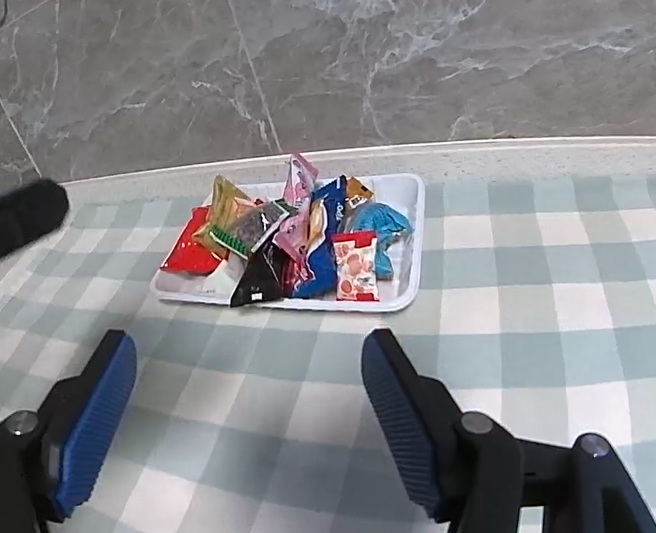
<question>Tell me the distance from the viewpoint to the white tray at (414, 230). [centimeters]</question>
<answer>Approximately 42.8 cm</answer>
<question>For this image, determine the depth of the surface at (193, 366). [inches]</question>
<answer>Approximately 15.2 in</answer>
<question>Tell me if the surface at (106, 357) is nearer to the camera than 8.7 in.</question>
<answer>Yes</answer>
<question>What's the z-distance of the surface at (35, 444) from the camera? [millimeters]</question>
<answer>Approximately 63 mm</answer>
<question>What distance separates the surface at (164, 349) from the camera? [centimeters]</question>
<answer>Approximately 40.6 cm</answer>
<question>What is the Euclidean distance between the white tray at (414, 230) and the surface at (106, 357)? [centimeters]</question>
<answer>Approximately 36.6 cm</answer>
